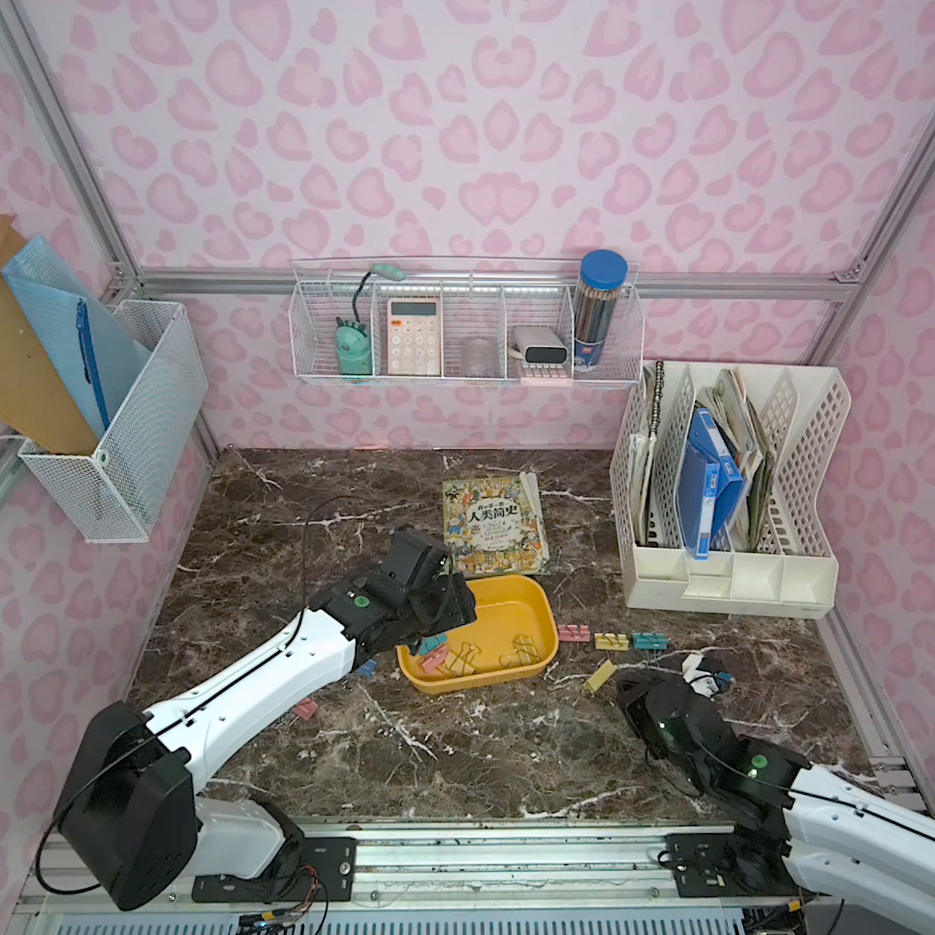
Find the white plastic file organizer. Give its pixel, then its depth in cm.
(722, 469), 87.9 cm
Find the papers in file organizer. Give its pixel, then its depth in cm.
(732, 405), 93.9 cm
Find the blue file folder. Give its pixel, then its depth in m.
(710, 481), 0.882 m
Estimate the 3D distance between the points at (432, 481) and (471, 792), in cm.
58.3
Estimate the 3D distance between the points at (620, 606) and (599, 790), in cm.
30.0
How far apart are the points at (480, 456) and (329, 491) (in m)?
0.318
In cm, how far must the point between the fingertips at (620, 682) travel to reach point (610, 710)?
5.6
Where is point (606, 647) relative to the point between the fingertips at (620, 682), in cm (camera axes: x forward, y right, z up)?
7.5, -0.2, 3.2
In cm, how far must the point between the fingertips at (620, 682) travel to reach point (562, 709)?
9.9
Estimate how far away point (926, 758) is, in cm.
86.9
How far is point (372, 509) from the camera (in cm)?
113.2
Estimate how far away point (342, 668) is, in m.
0.554
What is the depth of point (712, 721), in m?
0.632
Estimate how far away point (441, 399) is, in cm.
118.0
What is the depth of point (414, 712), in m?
0.884
